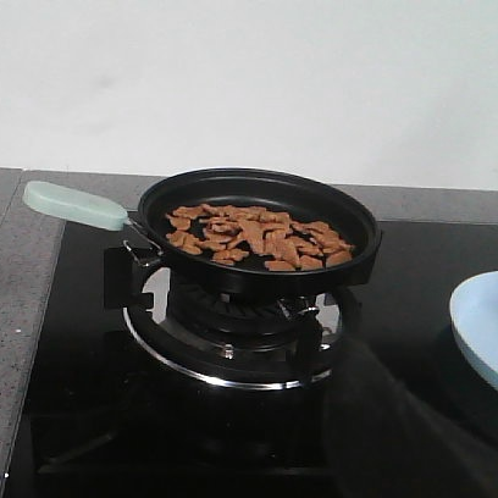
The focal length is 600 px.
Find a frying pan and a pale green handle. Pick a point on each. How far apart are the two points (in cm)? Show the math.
Frying pan: at (309, 200), depth ≈ 46.8 cm
Pale green handle: at (46, 198), depth ≈ 34.9 cm
Offset across the image ≈ 18.1 cm
Depth offset = 46.8 − 34.9 = 11.9 cm
Straight-line distance = √(offset across the image² + depth offset²) = √(18.1² + 11.9²) = 21.7 cm
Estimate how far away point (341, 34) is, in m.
0.616
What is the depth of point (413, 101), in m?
0.657
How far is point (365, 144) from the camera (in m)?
0.681
